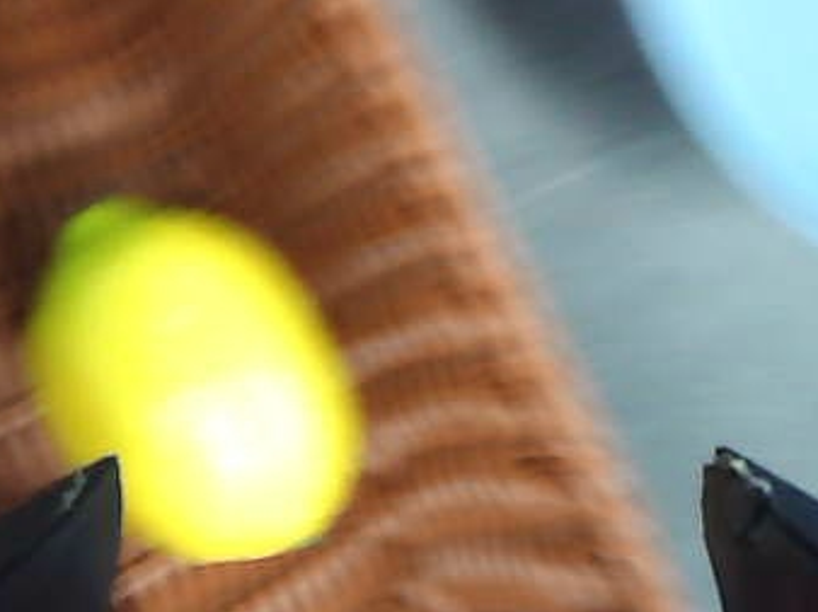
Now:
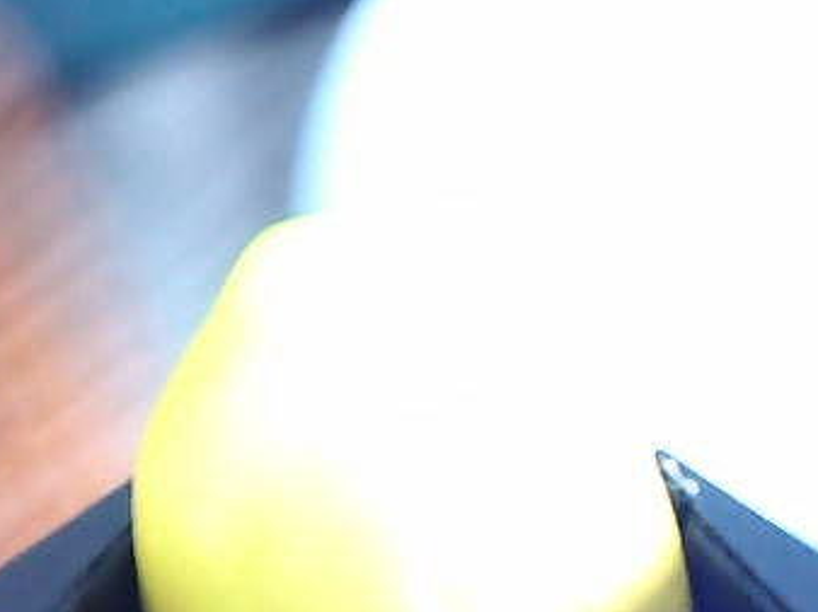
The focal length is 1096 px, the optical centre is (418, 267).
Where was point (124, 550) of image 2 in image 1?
on the gripper
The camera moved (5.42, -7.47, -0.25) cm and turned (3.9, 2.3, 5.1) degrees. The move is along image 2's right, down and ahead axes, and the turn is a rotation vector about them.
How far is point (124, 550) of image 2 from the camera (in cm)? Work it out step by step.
In image 1: it moves with the camera, so can't triangulate
Depth by eye ≈ 11.4 cm
